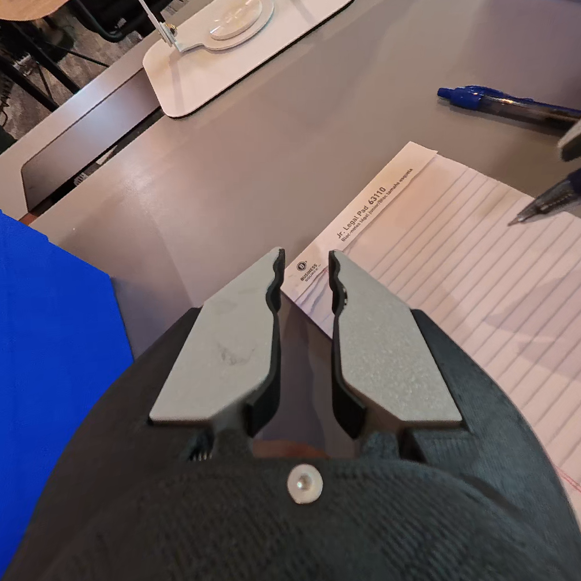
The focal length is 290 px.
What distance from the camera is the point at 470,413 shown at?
0.06m

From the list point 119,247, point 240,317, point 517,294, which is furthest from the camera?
point 119,247

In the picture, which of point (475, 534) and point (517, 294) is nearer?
point (475, 534)

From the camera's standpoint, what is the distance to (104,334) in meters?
0.19

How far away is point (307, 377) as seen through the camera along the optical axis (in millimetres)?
161

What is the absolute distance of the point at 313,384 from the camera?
158mm

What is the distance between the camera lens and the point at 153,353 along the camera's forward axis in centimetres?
8.2

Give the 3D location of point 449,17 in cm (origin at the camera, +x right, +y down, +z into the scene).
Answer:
(12.4, -21.2, 21.2)

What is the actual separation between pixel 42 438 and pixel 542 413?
20.1 cm

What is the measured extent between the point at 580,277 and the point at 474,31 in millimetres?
197

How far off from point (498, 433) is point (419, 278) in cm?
10.6

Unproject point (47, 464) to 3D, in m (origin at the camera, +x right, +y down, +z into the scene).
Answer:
(-0.091, 0.065, 0.120)

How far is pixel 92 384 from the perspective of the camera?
0.16m

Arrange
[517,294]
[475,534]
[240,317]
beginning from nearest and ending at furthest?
[475,534], [240,317], [517,294]

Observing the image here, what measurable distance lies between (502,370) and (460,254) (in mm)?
60

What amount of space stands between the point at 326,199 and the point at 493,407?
0.524 ft

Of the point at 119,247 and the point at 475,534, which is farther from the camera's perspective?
the point at 119,247

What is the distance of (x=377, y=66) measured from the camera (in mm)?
222

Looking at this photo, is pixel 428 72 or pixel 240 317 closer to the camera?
pixel 240 317

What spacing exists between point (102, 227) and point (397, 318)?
0.915 ft

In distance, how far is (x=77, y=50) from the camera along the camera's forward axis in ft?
8.22

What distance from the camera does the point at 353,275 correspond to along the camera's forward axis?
10.9 centimetres

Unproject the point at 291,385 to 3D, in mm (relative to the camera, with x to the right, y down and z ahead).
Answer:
(2, 51, 162)
